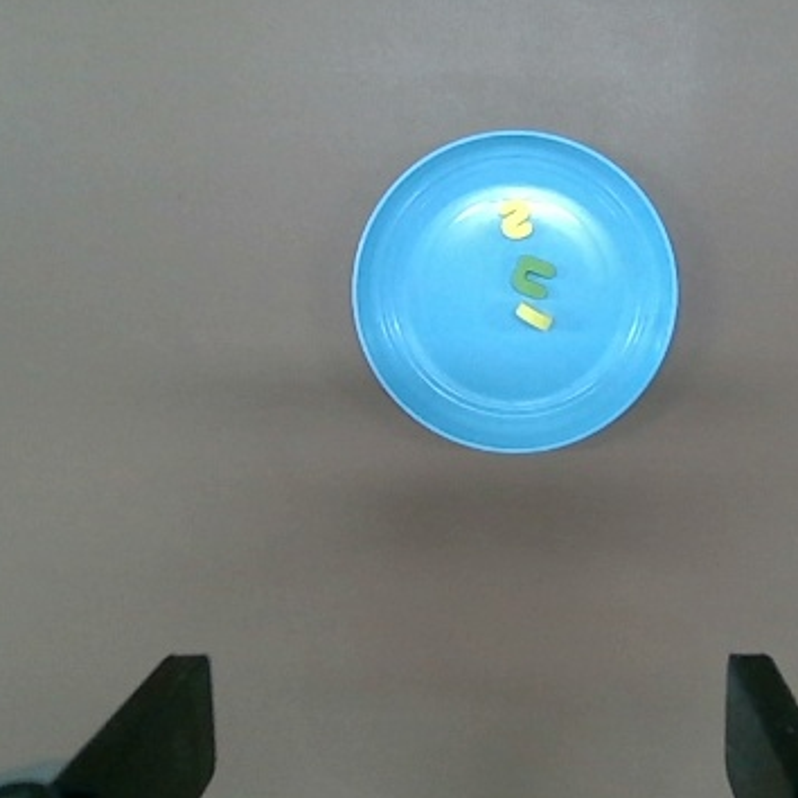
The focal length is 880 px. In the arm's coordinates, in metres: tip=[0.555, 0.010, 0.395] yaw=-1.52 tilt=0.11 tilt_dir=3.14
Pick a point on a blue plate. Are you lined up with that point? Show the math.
Blue plate: pixel (512, 289)
Where the gripper would land: (514, 321)
Gap right in the picture ≈ 0.000 m
Gap up in the picture ≈ 0.019 m
Picture right, in the arm's axes = (cos(yaw), sin(yaw)) = (cos(-1.52), sin(-1.52)) = (0.051, -0.999)
Picture up, in the arm's axes = (-sin(yaw), cos(yaw)) = (0.999, 0.051)
Move = gap right · picture right + gap up · picture up = 0.000 · (0.051, -0.999) + 0.019 · (0.999, 0.051) = (0.019, 0.001) m
New position = tip + move = (0.555, 0.010) + (0.019, 0.001) = (0.574, 0.011) m
Length of the move = √(0.019² + 0.001²) = 0.019 m
Lined up (within 0.02 m)? 0.019 < 0.02, so yes
